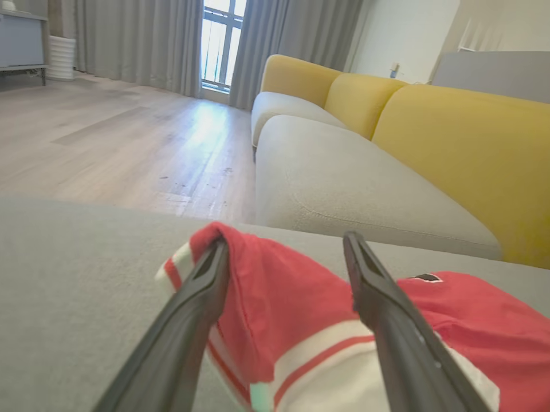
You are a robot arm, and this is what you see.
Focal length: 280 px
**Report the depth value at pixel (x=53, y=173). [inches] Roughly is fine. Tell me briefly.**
From the viewpoint of this photo, pixel (x=53, y=173) is 43 inches away.

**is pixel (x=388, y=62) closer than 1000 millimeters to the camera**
Nope

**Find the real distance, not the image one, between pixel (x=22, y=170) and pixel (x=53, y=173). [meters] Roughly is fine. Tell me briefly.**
The actual distance between pixel (x=22, y=170) and pixel (x=53, y=173) is close to 0.11 meters.

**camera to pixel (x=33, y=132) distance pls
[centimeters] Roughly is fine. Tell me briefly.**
From where the picture was taken, pixel (x=33, y=132) is about 140 centimeters away.

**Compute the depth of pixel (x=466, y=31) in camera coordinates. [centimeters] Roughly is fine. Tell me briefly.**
The distance from the camera to pixel (x=466, y=31) is 150 centimeters.

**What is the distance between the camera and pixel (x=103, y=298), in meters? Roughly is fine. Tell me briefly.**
Along the camera's viewing axis, pixel (x=103, y=298) is 0.21 meters out.

